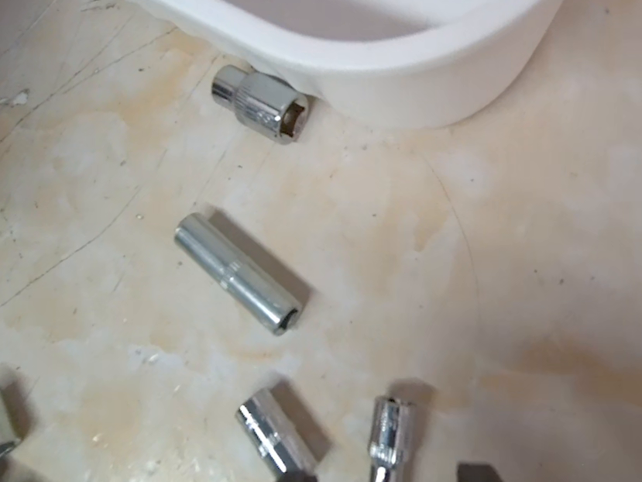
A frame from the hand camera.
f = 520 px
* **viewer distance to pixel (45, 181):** 20 cm
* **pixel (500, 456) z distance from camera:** 14 cm
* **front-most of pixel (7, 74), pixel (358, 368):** pixel (358, 368)
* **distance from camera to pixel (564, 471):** 14 cm
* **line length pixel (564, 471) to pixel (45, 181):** 20 cm
